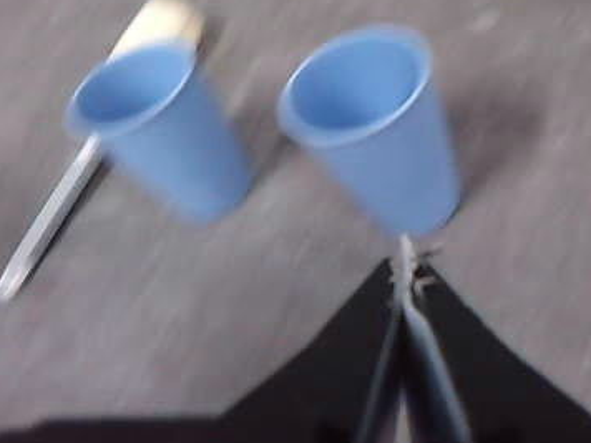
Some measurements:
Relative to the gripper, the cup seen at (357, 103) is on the left.
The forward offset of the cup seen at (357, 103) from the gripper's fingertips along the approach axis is 30.5 cm.
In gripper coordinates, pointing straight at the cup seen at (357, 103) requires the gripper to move down.
